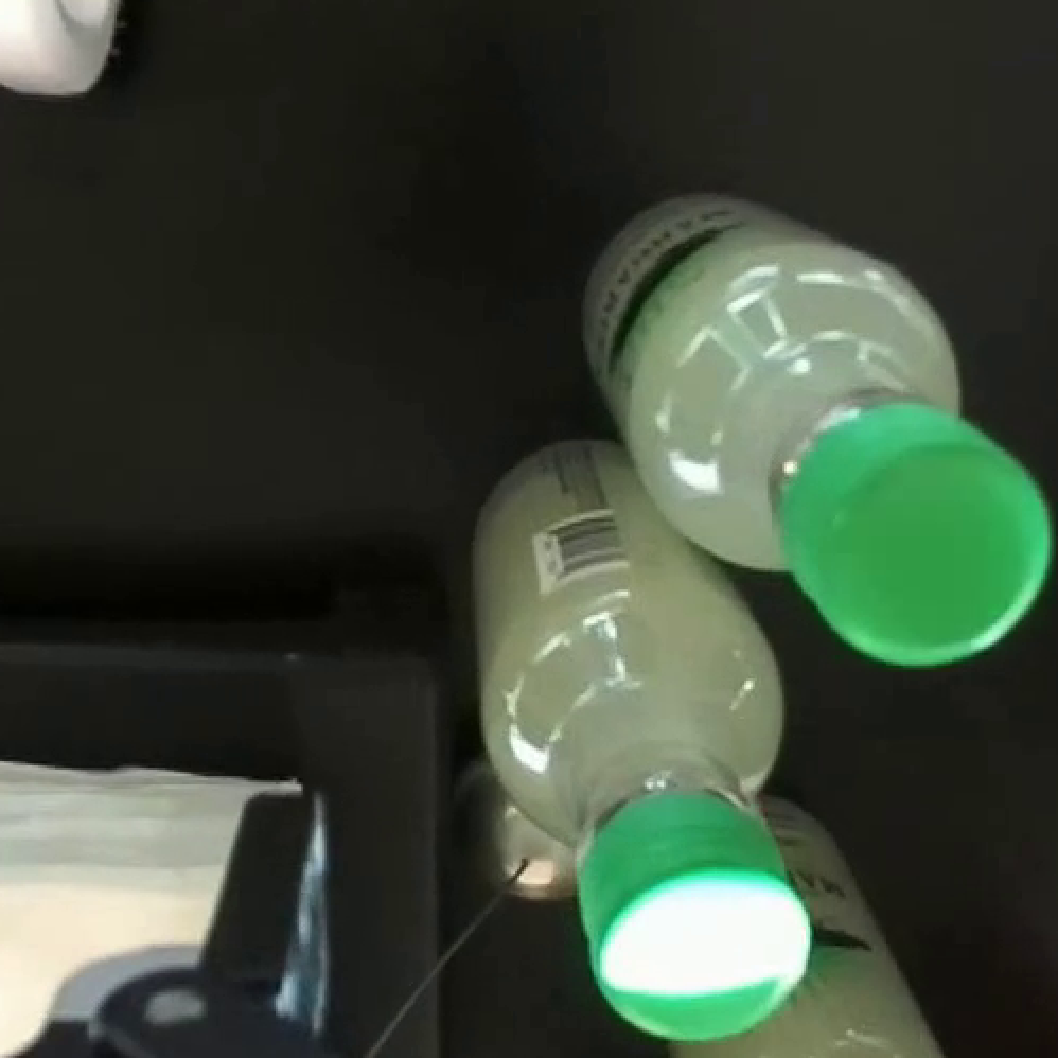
**Question:** Tell me how wide the round green lid seen at (694, 917) is. (Unit: centimetres) Digits only.
**Answer:** 2.4

